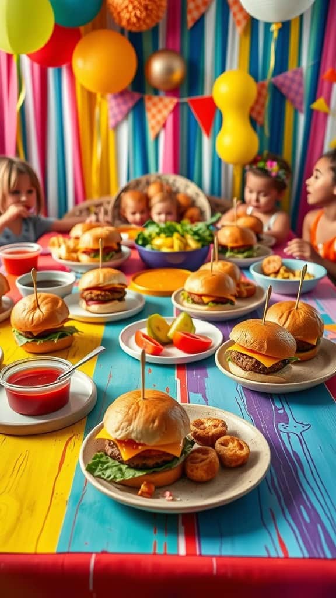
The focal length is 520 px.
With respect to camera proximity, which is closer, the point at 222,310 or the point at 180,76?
the point at 222,310

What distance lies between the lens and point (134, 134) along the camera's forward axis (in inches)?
158

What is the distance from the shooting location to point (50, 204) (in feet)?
13.8

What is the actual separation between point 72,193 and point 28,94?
0.80 meters

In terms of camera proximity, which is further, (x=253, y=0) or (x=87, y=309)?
(x=253, y=0)

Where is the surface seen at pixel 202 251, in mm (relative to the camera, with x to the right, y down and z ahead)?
(165, -227, 2488)

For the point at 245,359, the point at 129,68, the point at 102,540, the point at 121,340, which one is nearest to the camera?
the point at 102,540

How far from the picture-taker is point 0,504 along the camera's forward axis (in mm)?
1034

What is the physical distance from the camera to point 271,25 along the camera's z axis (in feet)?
12.0

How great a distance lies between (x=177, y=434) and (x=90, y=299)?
1.03 metres

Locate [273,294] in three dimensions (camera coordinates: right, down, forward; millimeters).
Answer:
(461, -22, 2260)

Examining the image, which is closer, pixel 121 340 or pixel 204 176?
pixel 121 340

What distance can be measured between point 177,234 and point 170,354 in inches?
39.7

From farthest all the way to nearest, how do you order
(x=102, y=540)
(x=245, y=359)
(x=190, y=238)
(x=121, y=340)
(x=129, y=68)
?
(x=129, y=68), (x=190, y=238), (x=121, y=340), (x=245, y=359), (x=102, y=540)

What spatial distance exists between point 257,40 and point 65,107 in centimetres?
152

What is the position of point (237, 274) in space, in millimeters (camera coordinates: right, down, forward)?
(282, -99, 2104)

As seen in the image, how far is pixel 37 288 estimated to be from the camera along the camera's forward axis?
7.10ft

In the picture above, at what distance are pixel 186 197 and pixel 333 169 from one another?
98 centimetres

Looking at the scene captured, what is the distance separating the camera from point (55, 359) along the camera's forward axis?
1405 millimetres

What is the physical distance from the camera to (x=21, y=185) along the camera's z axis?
9.81ft

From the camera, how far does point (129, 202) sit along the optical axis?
3.42 m

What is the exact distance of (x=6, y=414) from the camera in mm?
1322

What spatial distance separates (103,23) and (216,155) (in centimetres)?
126
